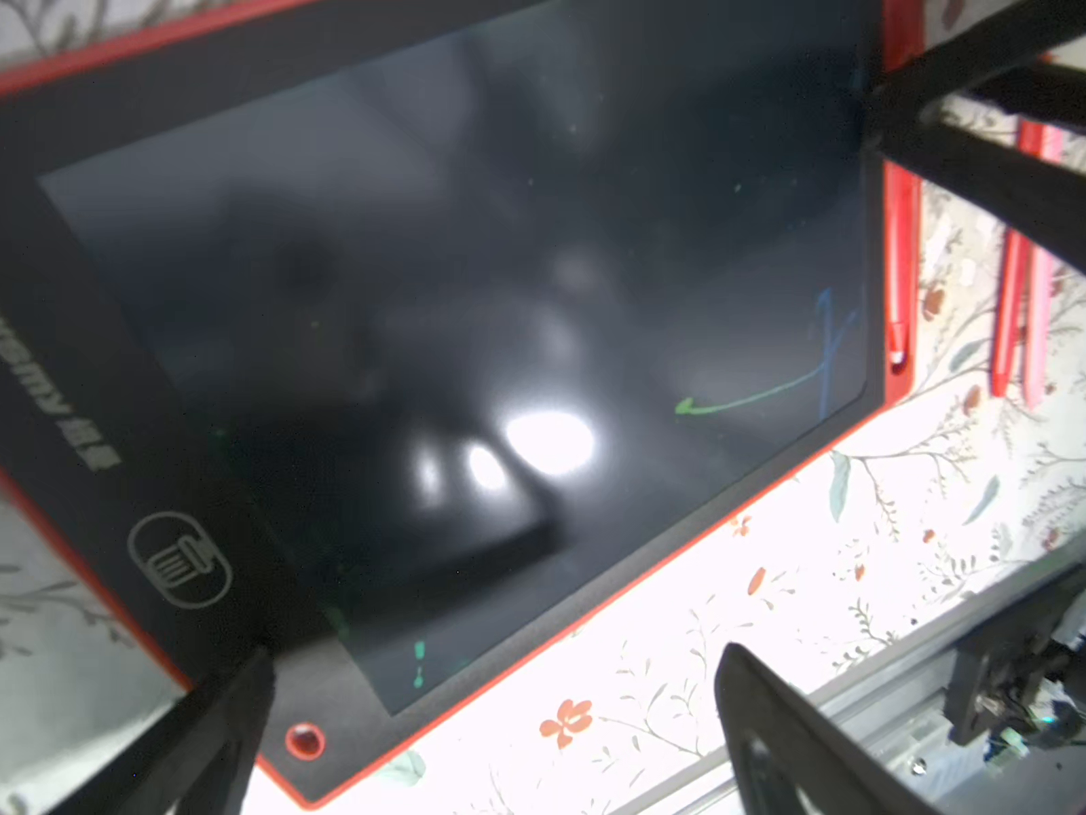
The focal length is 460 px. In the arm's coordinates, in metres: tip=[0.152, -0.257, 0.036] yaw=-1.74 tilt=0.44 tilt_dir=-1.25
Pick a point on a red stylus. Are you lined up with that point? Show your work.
Red stylus: at (900, 231)
Spot straight below the gripper: (461, 606)
Offset right in the image ≈ 0.142 m
Offset up in the image ≈ 0.085 m
Image right, in the arm's axes = (cos(yaw), sin(yaw)) = (cos(-1.74), sin(-1.74)) = (-0.168, -0.986)
Image up, in the arm's axes = (-sin(yaw), cos(yaw)) = (0.986, -0.168)
Move = offset right · image right + offset up · image up = 0.142 · (-0.168, -0.986) + 0.085 · (0.986, -0.168) = (0.060, -0.154) m
Goal = tip + move = (0.152, -0.257) + (0.060, -0.154) = (0.212, -0.411) m
Length of the move = √(0.060² + (-0.154)²) = 0.165 m
Lined up (within 0.02 m)? 0.165 ≥ 0.02, so no
